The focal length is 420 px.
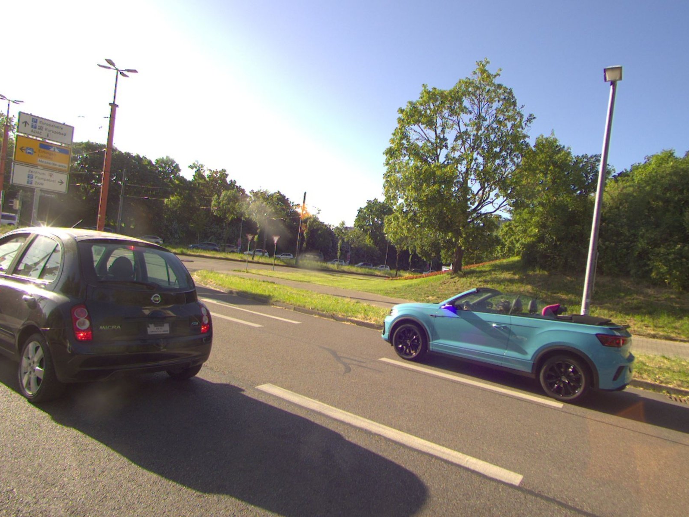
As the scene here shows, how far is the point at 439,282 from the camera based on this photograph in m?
24.0

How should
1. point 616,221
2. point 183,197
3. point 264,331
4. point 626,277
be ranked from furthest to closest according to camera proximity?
point 183,197 → point 616,221 → point 626,277 → point 264,331

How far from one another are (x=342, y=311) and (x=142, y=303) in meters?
8.61

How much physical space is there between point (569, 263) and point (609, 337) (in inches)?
630

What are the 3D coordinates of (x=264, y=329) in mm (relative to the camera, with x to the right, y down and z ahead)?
(-1688, 1460, 9057)

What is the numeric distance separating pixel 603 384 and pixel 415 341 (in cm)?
317

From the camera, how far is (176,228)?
7197 centimetres

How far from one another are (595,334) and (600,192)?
4685 mm

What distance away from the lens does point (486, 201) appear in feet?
78.2

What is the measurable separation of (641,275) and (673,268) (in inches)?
47.2

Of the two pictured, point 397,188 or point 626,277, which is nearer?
point 626,277

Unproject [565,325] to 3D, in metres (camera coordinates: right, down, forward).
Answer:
(3.33, 0.97, 6.26)

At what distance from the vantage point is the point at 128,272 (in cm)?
501

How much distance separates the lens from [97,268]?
396 centimetres

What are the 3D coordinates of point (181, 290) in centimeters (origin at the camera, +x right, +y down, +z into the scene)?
(-173, 33, 455)

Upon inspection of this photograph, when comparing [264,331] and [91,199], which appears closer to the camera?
[264,331]

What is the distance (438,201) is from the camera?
19718mm

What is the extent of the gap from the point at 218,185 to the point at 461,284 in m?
65.9

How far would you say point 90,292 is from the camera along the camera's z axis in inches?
151

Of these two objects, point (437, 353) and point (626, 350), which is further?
point (437, 353)

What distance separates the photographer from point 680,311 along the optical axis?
1498cm

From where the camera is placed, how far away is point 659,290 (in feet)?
55.2

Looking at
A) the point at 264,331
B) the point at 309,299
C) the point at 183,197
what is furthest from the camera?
the point at 183,197
